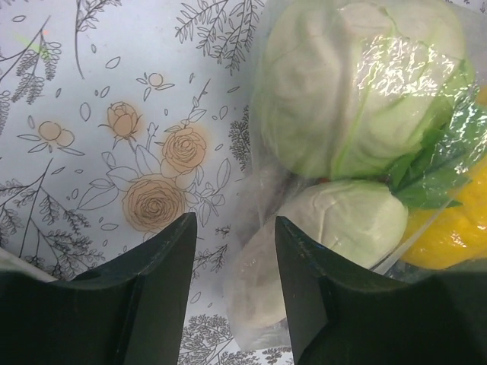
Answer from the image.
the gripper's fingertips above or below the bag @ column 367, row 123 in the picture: below
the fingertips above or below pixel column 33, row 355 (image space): above
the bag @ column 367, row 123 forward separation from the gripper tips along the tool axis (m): 0.012
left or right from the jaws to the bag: right
